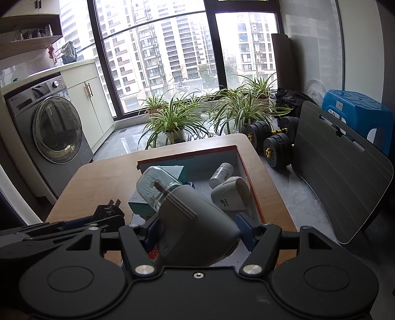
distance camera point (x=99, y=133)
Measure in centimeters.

about 154.6 centimeters

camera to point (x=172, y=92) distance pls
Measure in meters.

about 1.758 meters

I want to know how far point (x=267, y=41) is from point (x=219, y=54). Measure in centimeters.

about 52.8 centimeters

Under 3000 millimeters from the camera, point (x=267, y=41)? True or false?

true

